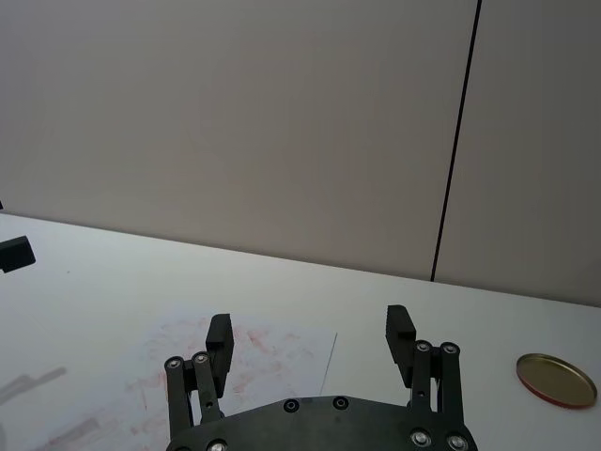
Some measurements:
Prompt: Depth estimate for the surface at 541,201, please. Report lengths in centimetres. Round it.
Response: Approx. 44 cm

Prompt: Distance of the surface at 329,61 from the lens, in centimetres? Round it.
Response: Approx. 45 cm

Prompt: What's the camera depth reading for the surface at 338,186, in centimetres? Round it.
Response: Approx. 50 cm

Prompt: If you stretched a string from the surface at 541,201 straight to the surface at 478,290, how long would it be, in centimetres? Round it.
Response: Approx. 14 cm

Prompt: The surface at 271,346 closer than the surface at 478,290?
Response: Yep

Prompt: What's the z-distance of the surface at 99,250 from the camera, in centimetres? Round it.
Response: Approx. 58 cm

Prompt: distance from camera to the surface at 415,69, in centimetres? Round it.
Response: Approx. 42 cm

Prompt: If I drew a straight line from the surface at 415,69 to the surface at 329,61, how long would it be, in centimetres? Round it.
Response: Approx. 10 cm

